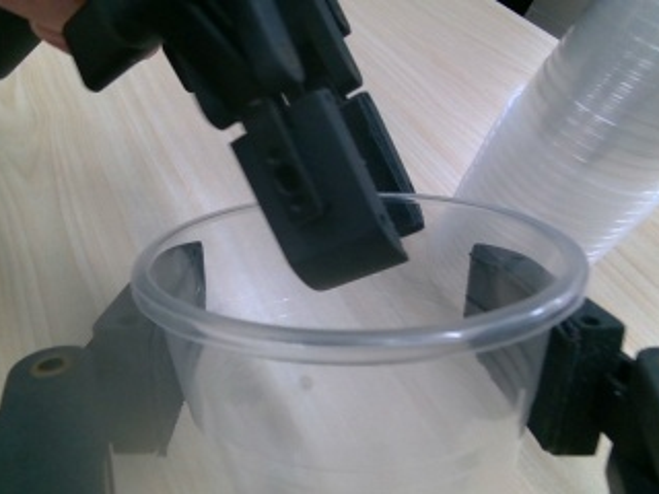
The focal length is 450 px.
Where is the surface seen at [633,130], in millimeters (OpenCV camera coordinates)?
(99, -38, 154)

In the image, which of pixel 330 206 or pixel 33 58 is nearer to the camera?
pixel 330 206

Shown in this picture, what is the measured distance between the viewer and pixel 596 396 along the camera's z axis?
0.254ft

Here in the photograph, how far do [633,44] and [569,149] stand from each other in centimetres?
3.6

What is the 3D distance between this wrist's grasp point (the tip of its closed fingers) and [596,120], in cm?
11.2

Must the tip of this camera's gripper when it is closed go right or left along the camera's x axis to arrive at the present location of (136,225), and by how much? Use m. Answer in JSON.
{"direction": "left", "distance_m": 0.101}

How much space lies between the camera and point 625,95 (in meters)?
0.150

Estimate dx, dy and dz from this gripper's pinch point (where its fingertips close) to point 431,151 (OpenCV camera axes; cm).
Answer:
(7.0, -7.4, 20.7)

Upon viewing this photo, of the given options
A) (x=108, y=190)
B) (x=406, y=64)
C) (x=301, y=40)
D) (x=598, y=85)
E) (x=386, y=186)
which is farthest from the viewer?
(x=406, y=64)

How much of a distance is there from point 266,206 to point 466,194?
0.144 m

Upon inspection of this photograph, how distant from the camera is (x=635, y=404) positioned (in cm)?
6.7

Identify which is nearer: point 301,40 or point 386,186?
point 386,186

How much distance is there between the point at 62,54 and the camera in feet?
1.030

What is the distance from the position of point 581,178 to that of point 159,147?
22.3cm

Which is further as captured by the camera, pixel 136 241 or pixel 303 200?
pixel 136 241

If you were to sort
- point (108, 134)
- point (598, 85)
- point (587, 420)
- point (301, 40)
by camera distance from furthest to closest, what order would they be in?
point (108, 134)
point (598, 85)
point (301, 40)
point (587, 420)

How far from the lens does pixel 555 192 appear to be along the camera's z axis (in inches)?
6.90

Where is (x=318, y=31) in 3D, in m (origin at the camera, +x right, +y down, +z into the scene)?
(-0.003, -0.060, 0.125)

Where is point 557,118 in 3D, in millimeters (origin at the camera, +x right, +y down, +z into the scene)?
(83, -47, 168)

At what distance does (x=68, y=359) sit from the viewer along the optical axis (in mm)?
65

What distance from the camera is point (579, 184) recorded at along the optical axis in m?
0.168

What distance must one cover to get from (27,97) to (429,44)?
13.66 inches

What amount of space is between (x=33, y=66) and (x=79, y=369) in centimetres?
32.5

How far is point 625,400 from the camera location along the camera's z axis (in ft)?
0.235

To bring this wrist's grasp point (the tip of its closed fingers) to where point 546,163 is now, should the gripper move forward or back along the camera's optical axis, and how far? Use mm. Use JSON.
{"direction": "forward", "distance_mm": 61}

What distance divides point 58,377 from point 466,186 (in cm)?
19.5

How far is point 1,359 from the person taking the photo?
0.171 meters
